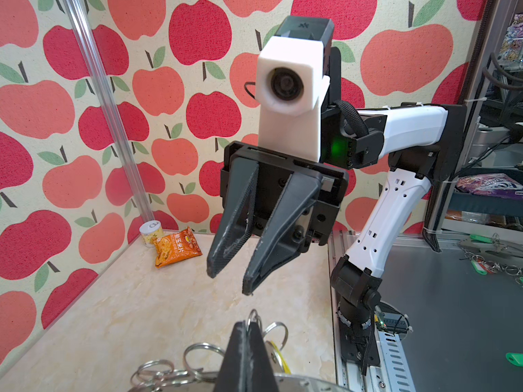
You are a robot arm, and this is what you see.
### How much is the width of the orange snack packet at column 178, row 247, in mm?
129 mm.

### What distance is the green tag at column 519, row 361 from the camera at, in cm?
41.7 cm.

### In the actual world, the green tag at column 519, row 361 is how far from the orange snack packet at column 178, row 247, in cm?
80.6 cm.

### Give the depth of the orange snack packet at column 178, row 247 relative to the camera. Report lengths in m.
0.764 m.

